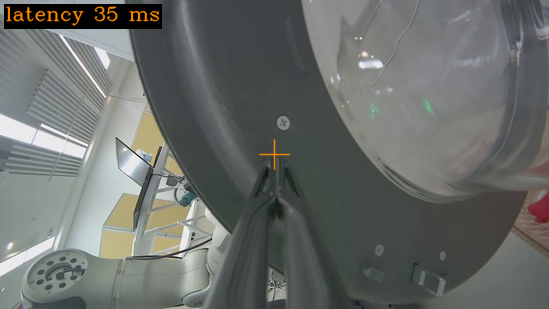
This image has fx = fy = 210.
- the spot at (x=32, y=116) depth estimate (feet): 8
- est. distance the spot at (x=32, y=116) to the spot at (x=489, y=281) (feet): 13
